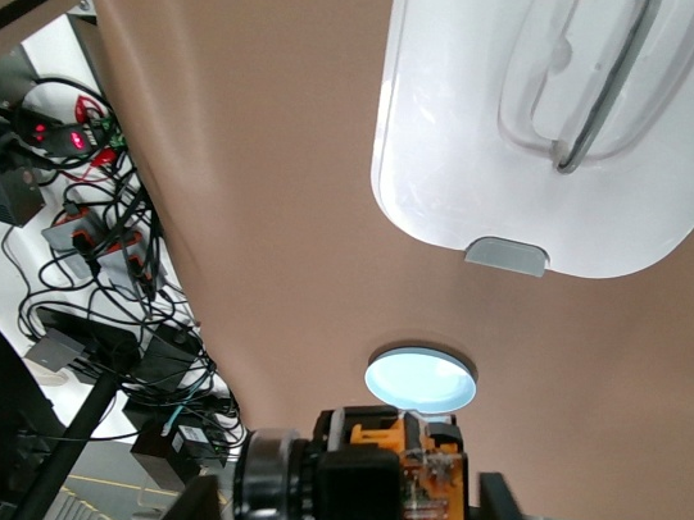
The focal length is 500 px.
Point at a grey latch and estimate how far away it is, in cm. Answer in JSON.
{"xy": [506, 255], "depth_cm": 39.5}
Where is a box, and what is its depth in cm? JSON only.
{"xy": [584, 154], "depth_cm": 28.3}
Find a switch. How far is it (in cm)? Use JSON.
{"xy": [412, 492], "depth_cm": 15.9}
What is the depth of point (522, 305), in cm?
67.1
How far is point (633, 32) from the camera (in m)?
0.240
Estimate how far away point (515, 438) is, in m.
0.958
